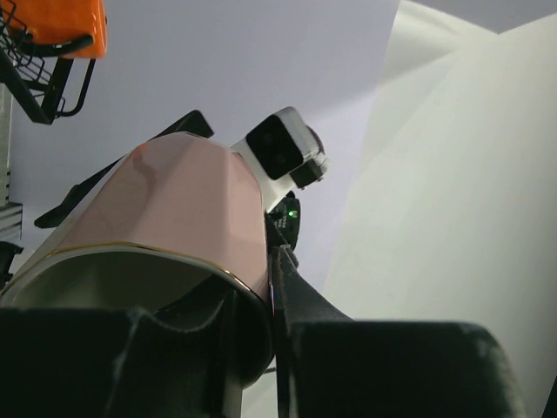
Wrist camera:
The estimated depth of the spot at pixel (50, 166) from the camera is 2.8 feet.
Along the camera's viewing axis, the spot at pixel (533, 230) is 4.3 feet out.
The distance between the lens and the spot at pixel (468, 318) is 4.3 feet.
